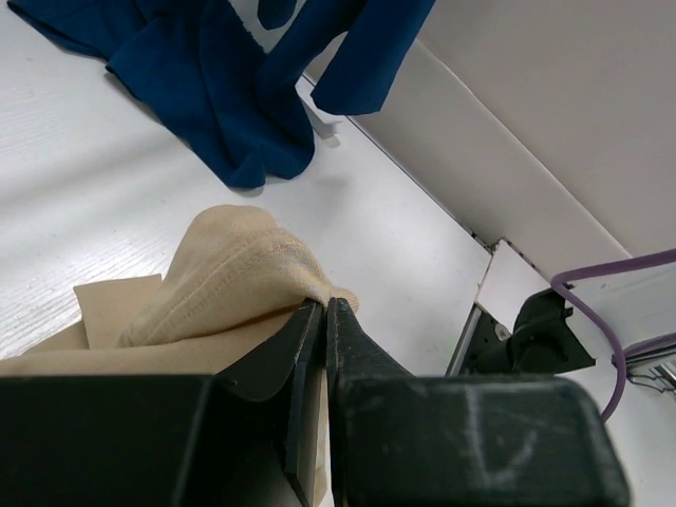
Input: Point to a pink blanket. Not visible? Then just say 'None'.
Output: None
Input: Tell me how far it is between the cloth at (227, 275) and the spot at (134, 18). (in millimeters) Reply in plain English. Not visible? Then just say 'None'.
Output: The real-world distance between the cloth at (227, 275) and the spot at (134, 18) is approximately 540 mm.
